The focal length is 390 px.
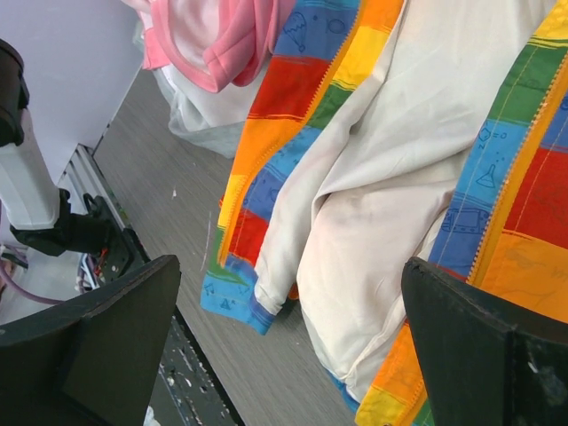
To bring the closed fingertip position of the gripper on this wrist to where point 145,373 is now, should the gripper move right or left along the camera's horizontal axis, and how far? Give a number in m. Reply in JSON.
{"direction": "left", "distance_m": 0.044}

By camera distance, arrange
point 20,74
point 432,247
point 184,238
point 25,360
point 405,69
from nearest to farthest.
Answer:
1. point 25,360
2. point 432,247
3. point 405,69
4. point 20,74
5. point 184,238

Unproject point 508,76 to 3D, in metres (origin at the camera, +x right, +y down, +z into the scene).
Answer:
(0.139, -0.084, 0.232)

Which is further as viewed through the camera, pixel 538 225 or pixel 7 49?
pixel 7 49

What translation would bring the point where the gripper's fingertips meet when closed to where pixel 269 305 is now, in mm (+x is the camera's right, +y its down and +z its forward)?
(-15, 65, 204)

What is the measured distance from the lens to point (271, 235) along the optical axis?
1.184 feet

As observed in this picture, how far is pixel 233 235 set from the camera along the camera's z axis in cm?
40.6

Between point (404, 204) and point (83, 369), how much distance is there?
8.94 inches

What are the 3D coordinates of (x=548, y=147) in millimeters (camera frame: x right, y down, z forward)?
(151, -37, 213)

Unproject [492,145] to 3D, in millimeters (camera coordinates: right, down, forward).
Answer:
(129, -42, 233)

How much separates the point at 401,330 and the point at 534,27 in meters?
0.223

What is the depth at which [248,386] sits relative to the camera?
40.6 centimetres

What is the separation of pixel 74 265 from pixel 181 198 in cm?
32.5

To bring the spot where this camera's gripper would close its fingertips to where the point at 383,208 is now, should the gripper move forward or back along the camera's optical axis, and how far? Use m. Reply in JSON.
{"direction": "forward", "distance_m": 0.128}

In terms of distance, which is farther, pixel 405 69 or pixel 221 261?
pixel 221 261

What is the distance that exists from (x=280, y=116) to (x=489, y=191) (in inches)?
8.41

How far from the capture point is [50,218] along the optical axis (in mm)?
535

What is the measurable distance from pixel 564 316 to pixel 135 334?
0.740ft

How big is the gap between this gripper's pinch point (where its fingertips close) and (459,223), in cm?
14.8

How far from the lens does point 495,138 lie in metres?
0.233

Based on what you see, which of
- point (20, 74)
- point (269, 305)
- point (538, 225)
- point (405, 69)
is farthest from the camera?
point (20, 74)

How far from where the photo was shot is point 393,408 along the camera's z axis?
11.45 inches

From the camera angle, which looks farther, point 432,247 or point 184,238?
point 184,238

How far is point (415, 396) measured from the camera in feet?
0.923

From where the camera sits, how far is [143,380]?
11.6cm

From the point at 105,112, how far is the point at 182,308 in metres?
0.566

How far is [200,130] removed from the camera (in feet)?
1.693
